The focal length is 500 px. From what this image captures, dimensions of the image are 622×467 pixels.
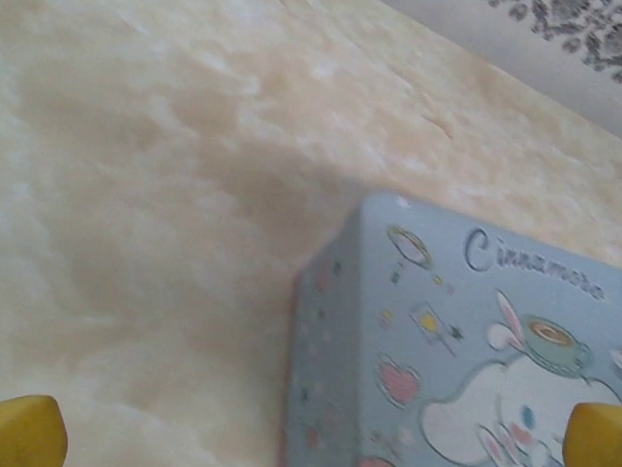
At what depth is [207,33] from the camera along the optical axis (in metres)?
0.32

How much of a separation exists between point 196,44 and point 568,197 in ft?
1.00

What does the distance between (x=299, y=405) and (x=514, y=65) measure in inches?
15.29

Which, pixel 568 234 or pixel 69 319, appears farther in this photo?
pixel 568 234

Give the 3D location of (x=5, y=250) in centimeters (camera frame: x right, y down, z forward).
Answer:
(-12.7, 0.7, 20.7)

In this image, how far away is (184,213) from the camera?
0.823ft

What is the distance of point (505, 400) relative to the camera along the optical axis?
0.18m

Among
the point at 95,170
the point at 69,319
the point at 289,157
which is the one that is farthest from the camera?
the point at 289,157

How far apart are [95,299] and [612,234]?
38.8cm

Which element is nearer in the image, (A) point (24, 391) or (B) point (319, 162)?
(A) point (24, 391)

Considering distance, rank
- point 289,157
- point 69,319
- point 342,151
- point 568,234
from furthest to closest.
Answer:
point 568,234 → point 342,151 → point 289,157 → point 69,319

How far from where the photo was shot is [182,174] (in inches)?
10.28

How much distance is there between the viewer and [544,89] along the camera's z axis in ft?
1.55

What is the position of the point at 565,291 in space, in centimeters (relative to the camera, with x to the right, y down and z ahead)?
(11.4, 2.6, 22.4)

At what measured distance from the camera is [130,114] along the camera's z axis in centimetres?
26.6

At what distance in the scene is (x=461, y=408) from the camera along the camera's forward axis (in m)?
0.17

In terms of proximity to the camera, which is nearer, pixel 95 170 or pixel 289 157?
pixel 95 170

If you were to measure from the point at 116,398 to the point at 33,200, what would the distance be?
96mm

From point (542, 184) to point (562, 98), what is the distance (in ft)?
0.45

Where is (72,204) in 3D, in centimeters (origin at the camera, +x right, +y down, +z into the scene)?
(-10.9, -1.3, 22.9)

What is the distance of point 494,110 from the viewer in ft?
1.37

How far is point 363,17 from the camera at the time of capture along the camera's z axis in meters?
0.40

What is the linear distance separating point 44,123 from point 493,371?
9.09 inches
